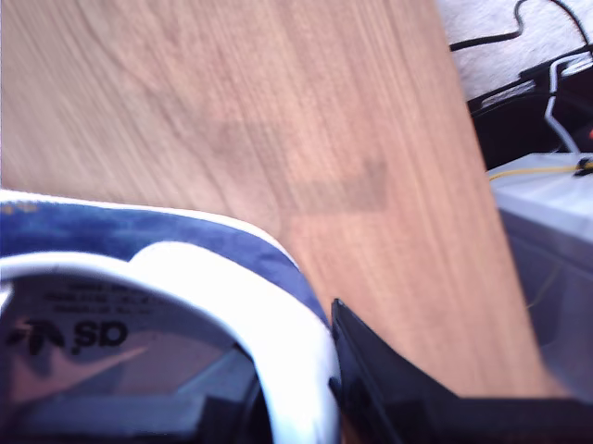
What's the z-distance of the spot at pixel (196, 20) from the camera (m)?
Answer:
0.148 m.
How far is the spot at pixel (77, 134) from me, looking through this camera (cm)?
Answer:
15.3 cm.
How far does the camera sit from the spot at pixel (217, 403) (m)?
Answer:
0.061 m.
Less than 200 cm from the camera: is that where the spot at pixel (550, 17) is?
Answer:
Yes.
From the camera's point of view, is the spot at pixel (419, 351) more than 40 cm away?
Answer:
No.
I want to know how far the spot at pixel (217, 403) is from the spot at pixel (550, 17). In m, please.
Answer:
1.167 m.
